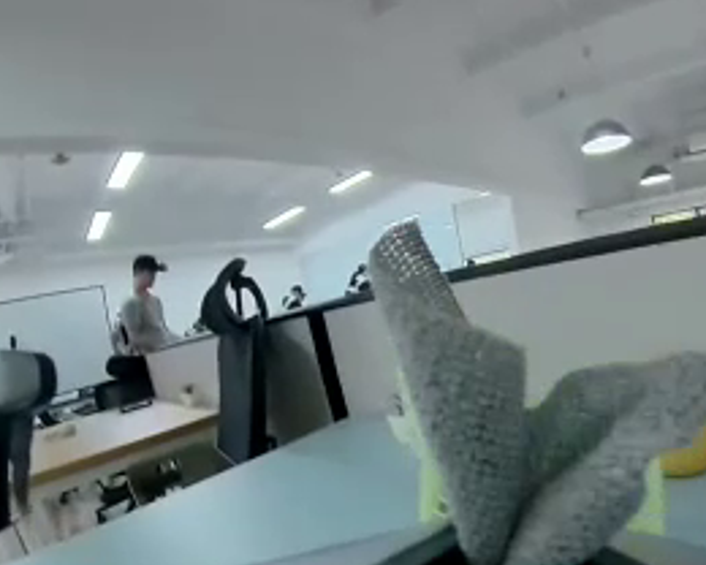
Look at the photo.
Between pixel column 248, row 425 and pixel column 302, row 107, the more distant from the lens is pixel column 302, row 107.
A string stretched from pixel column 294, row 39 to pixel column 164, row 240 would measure 4.2 m.
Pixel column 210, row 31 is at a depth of 2.6 m.
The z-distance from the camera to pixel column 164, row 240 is 6.3 m.
